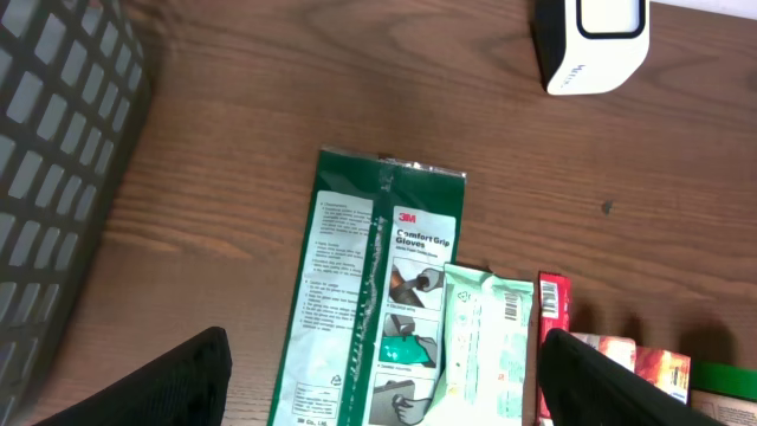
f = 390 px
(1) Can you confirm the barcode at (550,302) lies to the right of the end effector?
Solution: Yes
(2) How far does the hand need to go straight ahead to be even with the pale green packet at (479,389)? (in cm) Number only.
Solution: 14.2
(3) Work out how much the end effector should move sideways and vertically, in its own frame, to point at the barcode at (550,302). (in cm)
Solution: right: 15.4, then down: 15.4
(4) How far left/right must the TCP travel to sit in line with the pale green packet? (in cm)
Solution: right: 7.9
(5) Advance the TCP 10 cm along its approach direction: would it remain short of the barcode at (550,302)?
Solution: Yes
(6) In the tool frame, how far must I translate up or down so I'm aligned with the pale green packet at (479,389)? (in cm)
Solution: down: 18.9
